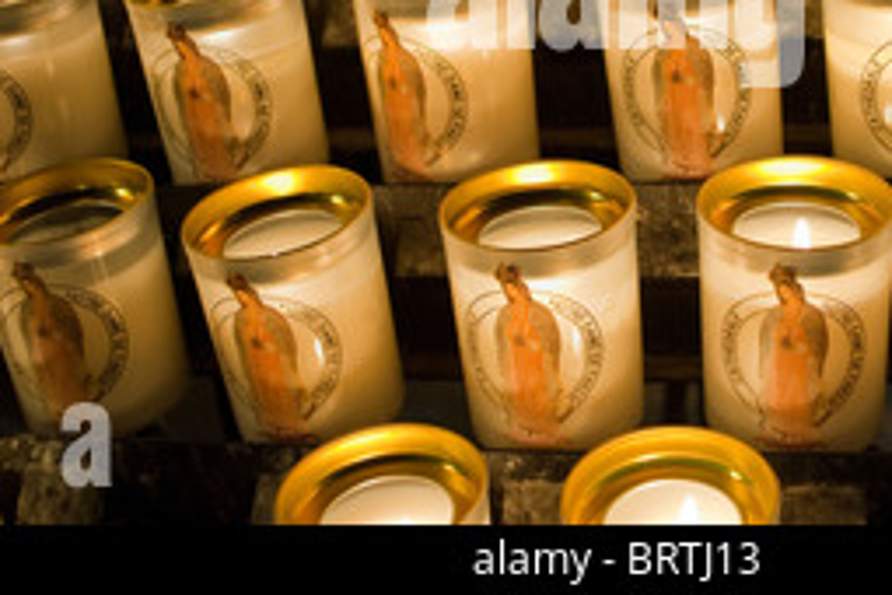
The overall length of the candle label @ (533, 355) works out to 5 centimetres.
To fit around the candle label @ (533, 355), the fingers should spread 4 centimetres.
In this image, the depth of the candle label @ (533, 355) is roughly 63 centimetres.
